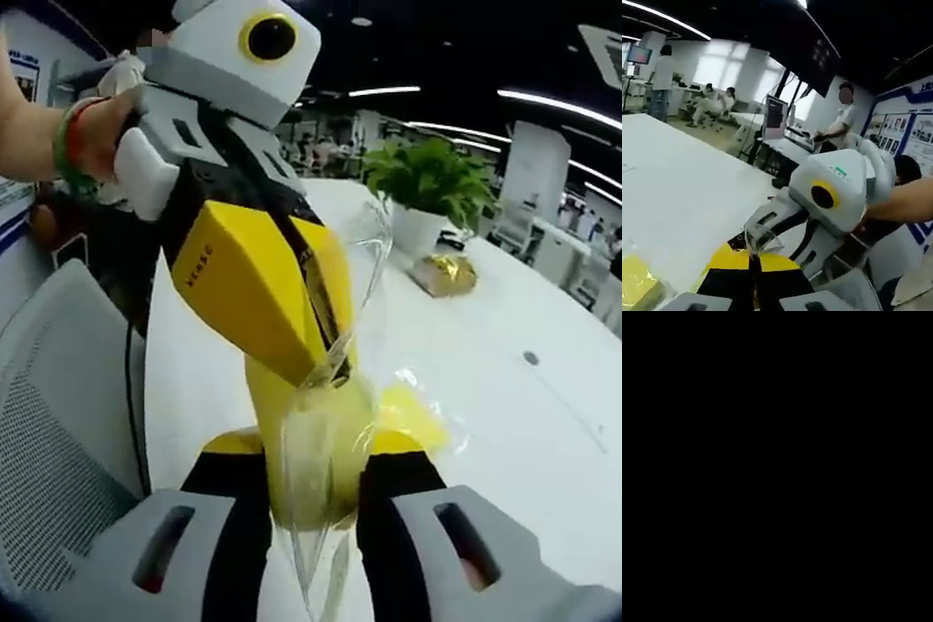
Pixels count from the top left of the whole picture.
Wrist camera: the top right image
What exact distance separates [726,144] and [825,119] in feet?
8.845

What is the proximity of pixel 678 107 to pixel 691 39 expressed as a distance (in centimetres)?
308.6

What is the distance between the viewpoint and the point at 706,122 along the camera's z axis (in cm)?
404.2

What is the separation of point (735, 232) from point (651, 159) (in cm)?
41.5

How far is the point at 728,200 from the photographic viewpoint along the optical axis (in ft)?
1.649

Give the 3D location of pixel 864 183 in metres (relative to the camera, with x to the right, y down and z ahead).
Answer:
(0.067, 0.020, 0.119)

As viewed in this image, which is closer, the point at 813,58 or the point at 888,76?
the point at 813,58

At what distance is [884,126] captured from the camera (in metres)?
2.864

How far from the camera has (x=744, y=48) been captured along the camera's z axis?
4514 mm

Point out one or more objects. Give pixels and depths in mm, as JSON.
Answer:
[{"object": "white table", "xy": [653, 187], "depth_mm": 394}]

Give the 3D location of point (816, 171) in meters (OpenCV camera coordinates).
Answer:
(0.029, 0.012, 0.128)

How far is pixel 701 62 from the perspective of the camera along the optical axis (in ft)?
15.347

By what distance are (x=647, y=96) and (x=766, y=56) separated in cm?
342.1

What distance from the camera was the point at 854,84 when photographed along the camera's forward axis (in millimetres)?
4143

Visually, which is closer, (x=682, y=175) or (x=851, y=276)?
(x=851, y=276)

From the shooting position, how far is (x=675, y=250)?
0.861 feet

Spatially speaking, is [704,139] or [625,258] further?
[704,139]

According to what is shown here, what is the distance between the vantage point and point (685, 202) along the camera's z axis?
0.408 meters
